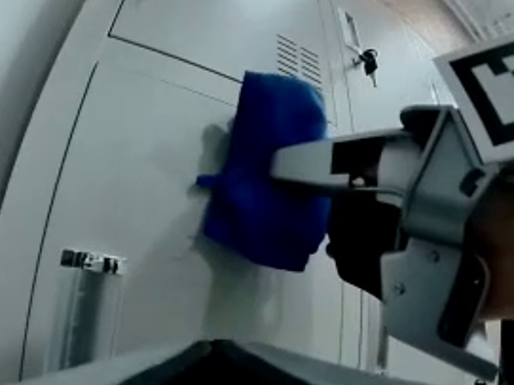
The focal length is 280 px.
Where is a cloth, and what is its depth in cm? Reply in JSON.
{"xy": [275, 224], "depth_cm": 19.3}
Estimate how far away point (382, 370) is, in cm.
26.5
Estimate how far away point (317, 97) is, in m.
0.203
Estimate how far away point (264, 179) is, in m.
0.203
